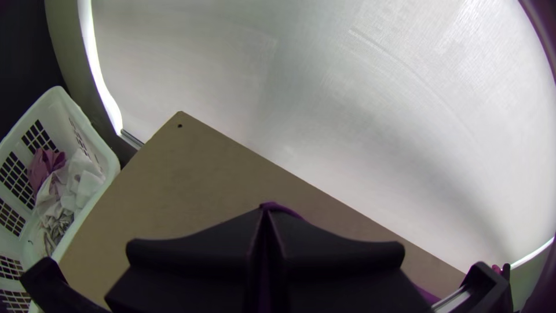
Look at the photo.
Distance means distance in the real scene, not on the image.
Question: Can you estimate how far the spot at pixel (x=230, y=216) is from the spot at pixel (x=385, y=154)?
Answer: 0.248 m.

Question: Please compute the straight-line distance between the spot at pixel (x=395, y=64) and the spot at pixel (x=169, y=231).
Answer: 0.328 m.

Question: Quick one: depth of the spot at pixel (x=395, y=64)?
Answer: 0.173 m.

